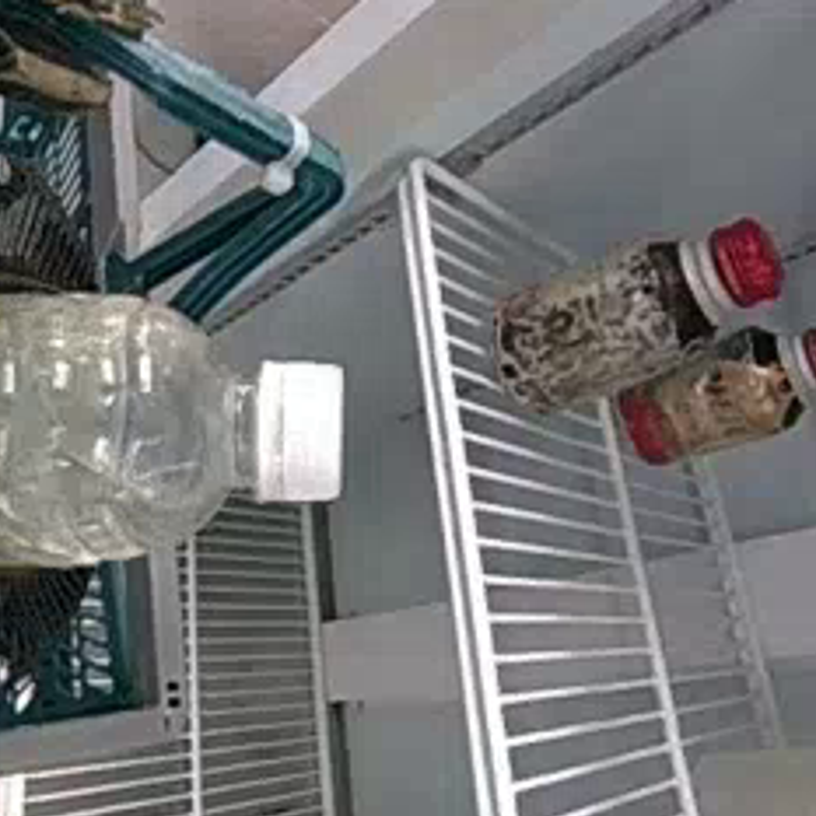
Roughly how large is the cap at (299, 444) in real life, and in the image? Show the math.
Physical span ≈ 2.8 cm
Endpoints: (299, 365), (299, 499)
Span in the image = 499 - 365 = 134 px
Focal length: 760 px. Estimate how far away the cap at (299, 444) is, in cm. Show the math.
Distance = focal length · physical span / span in the image = 760 · 2.8 / 134 = 15.9 cm
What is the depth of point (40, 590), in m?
0.164
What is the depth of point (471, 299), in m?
0.458
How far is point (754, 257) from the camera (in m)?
0.326
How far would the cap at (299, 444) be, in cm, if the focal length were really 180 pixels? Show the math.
Distance = focal length · physical span / span in the image = 180 · 2.8 / 134 = 3.8 cm
